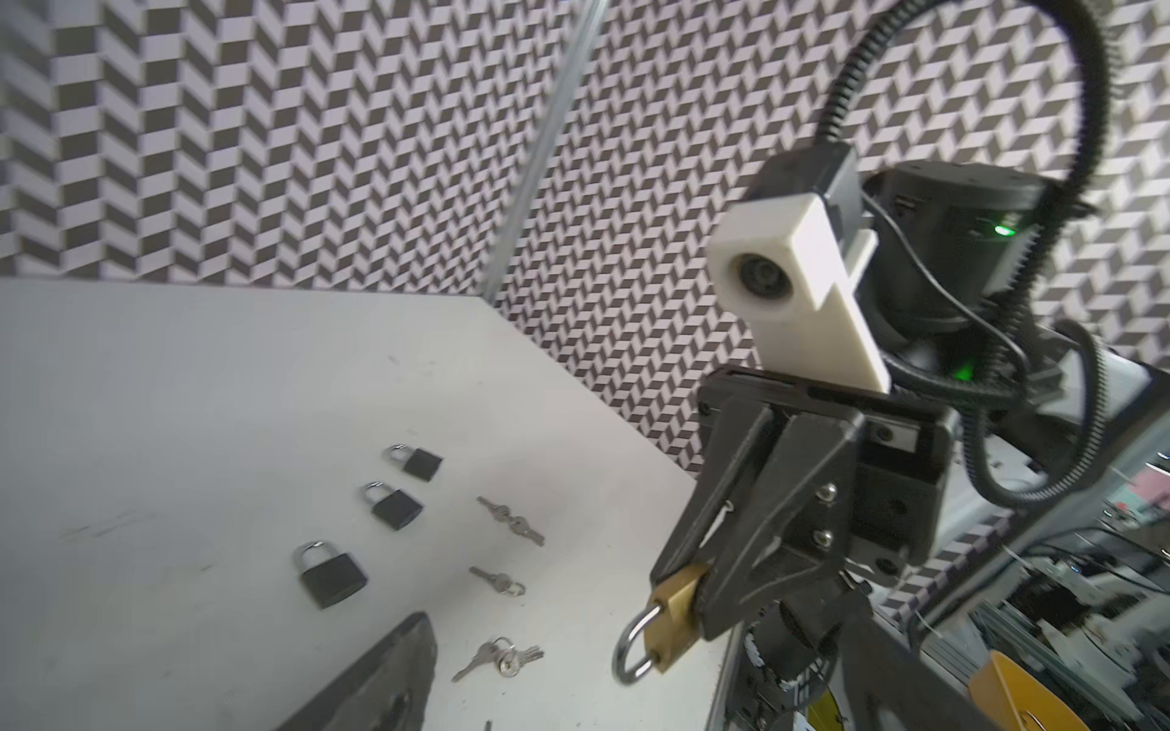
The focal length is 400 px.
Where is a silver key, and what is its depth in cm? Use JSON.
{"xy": [501, 582], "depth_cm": 37.5}
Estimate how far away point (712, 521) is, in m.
0.144
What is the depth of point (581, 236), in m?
0.811
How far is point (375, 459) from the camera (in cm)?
40.8
